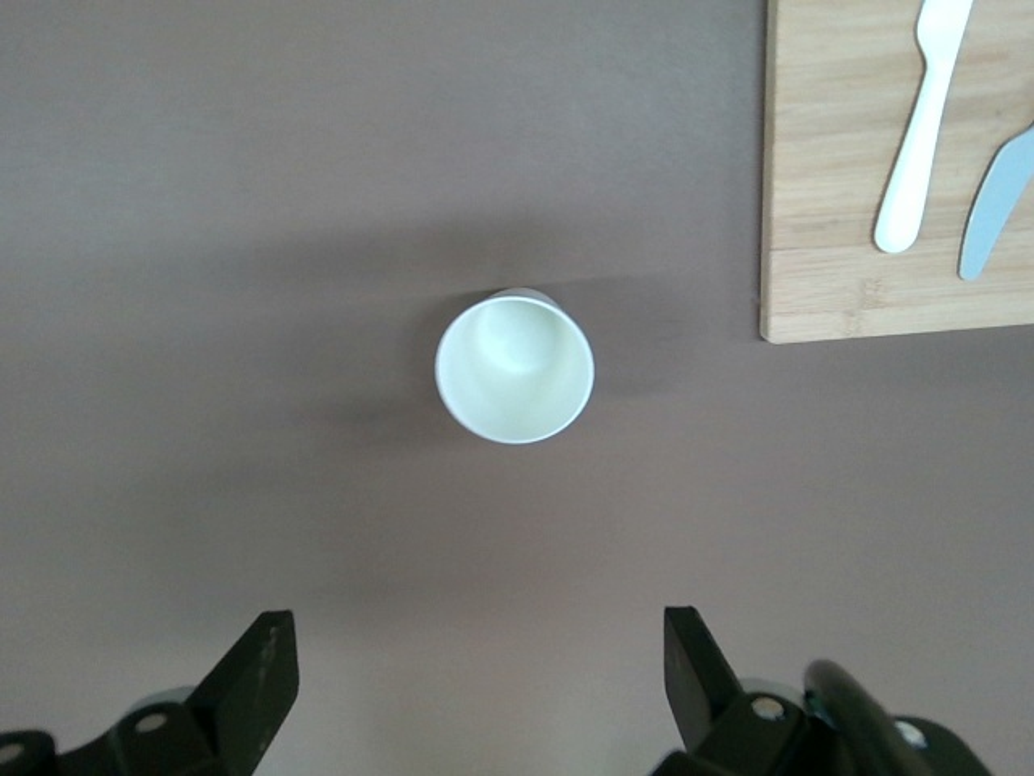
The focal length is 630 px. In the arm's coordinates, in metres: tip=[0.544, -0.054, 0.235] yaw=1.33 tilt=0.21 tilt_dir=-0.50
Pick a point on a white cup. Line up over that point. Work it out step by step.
White cup: at (514, 371)
Spot straight below the gripper: (518, 374)
Offset right in the image ≈ -0.002 m
Offset up in the image ≈ 0.001 m
Image right, in the arm's axes = (cos(yaw), sin(yaw)) = (cos(1.33), sin(1.33)) = (0.238, 0.971)
Image up, in the arm's axes = (-sin(yaw), cos(yaw)) = (-0.971, 0.238)
Move = offset right × image right + offset up × image up = -0.002 × (0.238, 0.971) + 0.001 × (-0.971, 0.238) = (-0.001, -0.002) m
New position = tip + move = (0.544, -0.054) + (-0.001, -0.002) = (0.543, -0.056) m
Distance to move = √((-0.001)² + (-0.002)²) = 0.002 m
Lined up before the move (within 0.02 m)? 0.002 < 0.02, so yes
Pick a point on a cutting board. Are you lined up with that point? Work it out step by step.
Cutting board: at (845, 60)
Spot straight below the gripper: (518, 374)
Offset right in the image ≈ 0.171 m
Offset up in the image ≈ 0.167 m
Image right, in the arm's axes = (cos(yaw), sin(yaw)) = (cos(1.33), sin(1.33)) = (0.238, 0.971)
Image up, in the arm's axes = (-sin(yaw), cos(yaw)) = (-0.971, 0.238)
Move = offset right × image right + offset up × image up = 0.171 × (0.238, 0.971) + 0.167 × (-0.971, 0.238) = (-0.121, 0.206) m
New position = tip + move = (0.544, -0.054) + (-0.121, 0.206) = (0.423, 0.152) m
Distance to move = √((-0.121)² + 0.206²) = 0.239 m
Lined up (within 0.02 m)? 0.239 ≥ 0.02, so no
